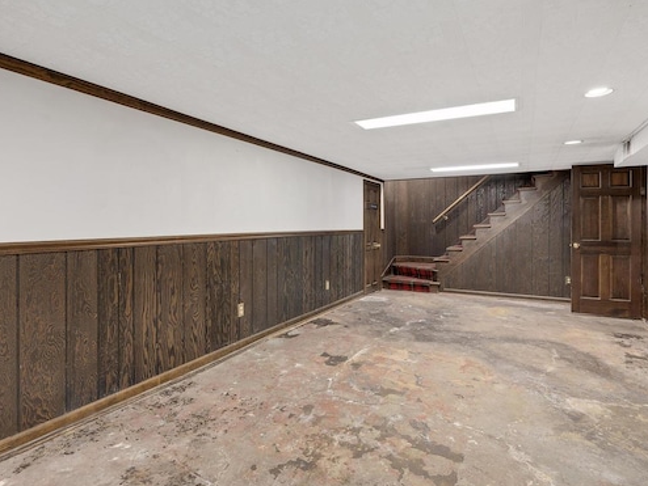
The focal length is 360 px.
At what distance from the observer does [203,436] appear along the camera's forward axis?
88.1 inches

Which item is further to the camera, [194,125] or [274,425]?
[194,125]

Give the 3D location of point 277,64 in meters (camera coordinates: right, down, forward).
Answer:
(-0.27, -1.04, 2.04)

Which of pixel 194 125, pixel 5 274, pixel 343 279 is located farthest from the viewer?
pixel 343 279

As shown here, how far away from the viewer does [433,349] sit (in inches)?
147

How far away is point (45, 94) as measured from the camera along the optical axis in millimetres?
2188

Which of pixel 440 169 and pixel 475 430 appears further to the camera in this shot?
pixel 440 169

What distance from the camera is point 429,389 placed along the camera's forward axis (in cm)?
282

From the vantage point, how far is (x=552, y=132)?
3499 mm

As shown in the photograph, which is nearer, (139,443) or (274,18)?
(274,18)

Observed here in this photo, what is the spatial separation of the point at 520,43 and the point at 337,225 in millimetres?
4058

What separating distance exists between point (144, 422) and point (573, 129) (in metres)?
4.34

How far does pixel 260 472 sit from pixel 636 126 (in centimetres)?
422

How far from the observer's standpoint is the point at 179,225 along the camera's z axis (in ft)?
10.1

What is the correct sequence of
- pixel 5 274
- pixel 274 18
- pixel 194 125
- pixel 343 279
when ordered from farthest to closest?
pixel 343 279, pixel 194 125, pixel 5 274, pixel 274 18

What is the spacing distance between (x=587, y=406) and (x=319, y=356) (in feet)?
6.97

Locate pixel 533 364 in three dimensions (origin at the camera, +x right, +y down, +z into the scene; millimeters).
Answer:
(1923, 1110, 3310)

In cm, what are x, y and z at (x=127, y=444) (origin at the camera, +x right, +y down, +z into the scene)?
(-115, 118, 218)

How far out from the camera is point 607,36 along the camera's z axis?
167 cm

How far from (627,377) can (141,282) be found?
13.3ft

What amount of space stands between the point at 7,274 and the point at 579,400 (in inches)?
152

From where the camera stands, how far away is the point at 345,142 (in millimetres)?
3906

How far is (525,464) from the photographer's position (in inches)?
77.3
